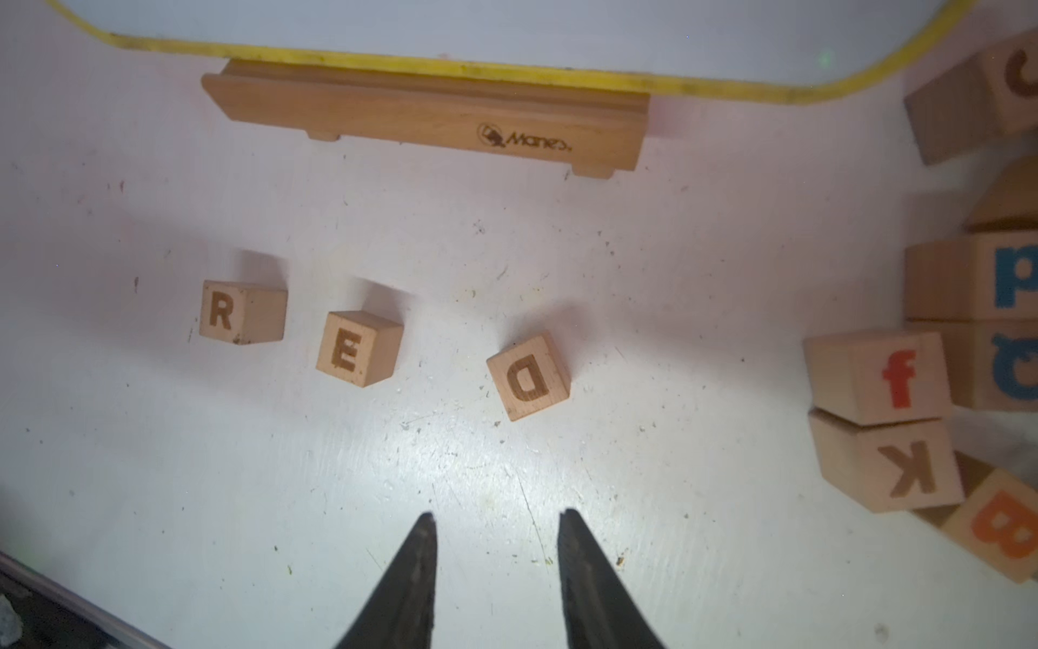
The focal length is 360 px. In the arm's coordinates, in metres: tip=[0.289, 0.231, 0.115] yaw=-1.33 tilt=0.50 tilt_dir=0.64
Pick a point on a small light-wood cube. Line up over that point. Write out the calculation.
Small light-wood cube: pixel (527, 370)
Spot straight below the gripper: (545, 423)
Gap right in the image ≈ -0.006 m
Gap up in the image ≈ 0.029 m
Image right, in the arm's axes = (cos(yaw), sin(yaw)) = (cos(-1.33), sin(-1.33)) = (0.238, -0.971)
Image up, in the arm's axes = (-sin(yaw), cos(yaw)) = (0.971, 0.238)
Move = gap right * image right + gap up * image up = -0.006 * (0.238, -0.971) + 0.029 * (0.971, 0.238) = (0.027, 0.013) m
Target = tip + move = (0.289, 0.231) + (0.027, 0.013) = (0.316, 0.244) m
Length of the move = sqrt(0.027^2 + 0.013^2) = 0.030 m
Lined up before moving (within 0.02 m)? 0.030 >= 0.02, so no
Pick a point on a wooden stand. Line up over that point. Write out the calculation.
Wooden stand: pixel (545, 123)
Spot straight below the gripper: (545, 423)
Gap right in the image ≈ 0.005 m
Gap up in the image ≈ 0.119 m
Image right, in the arm's axes = (cos(yaw), sin(yaw)) = (cos(-1.33), sin(-1.33)) = (0.238, -0.971)
Image up, in the arm's axes = (-sin(yaw), cos(yaw)) = (0.971, 0.238)
Move = gap right * image right + gap up * image up = 0.005 * (0.238, -0.971) + 0.119 * (0.971, 0.238) = (0.117, 0.023) m
Target = tip + move = (0.289, 0.231) + (0.117, 0.023) = (0.406, 0.254) m
Length of the move = sqrt(0.117^2 + 0.023^2) = 0.119 m
Lined up before moving (within 0.02 m)? 0.119 >= 0.02, so no
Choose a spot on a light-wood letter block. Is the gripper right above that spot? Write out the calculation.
Light-wood letter block: pixel (243, 309)
Spot straight below the gripper: (545, 423)
Gap right in the image ≈ -0.167 m
Gap up in the image ≈ 0.055 m
Image right, in the arm's axes = (cos(yaw), sin(yaw)) = (cos(-1.33), sin(-1.33)) = (0.238, -0.971)
Image up, in the arm's axes = (-sin(yaw), cos(yaw)) = (0.971, 0.238)
Move = gap right * image right + gap up * image up = -0.167 * (0.238, -0.971) + 0.055 * (0.971, 0.238) = (0.014, 0.175) m
Target = tip + move = (0.289, 0.231) + (0.014, 0.175) = (0.303, 0.406) m
Length of the move = sqrt(0.014^2 + 0.175^2) = 0.176 m
Lined up (within 0.02 m)? 0.176 >= 0.02, so no
